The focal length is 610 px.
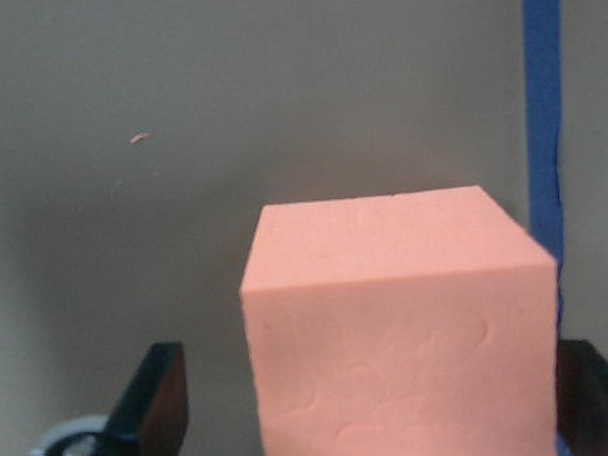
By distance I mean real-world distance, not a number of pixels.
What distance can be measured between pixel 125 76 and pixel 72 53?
15 millimetres

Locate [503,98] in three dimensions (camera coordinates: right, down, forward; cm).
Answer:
(5.5, -3.6, 16.7)

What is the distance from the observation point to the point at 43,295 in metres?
0.186

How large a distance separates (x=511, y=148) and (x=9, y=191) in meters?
0.143

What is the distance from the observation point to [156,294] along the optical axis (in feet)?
0.610

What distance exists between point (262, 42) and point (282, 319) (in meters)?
0.079

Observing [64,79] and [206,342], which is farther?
[206,342]

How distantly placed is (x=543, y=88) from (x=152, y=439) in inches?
5.19

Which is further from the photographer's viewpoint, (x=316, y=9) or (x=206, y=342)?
(x=206, y=342)

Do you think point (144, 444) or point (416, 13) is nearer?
point (144, 444)

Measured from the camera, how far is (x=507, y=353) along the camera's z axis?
12.4cm

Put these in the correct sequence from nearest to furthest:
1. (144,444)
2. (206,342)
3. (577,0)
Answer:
(144,444) → (577,0) → (206,342)

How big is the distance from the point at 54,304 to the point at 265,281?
0.093 m

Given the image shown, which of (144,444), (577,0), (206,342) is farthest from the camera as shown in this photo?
(206,342)

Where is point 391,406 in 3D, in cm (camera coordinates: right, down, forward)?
(1.8, 3.7, 12.7)

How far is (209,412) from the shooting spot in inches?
7.81

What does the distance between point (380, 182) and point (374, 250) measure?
45mm

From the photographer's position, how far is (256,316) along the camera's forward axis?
12.2cm

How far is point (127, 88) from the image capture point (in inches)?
6.57

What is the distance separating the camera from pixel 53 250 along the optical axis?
18.2 cm

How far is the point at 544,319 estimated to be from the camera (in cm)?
12.2

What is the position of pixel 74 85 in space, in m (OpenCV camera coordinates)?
(-0.062, -0.039, 0.167)

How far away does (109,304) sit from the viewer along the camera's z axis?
0.613 ft
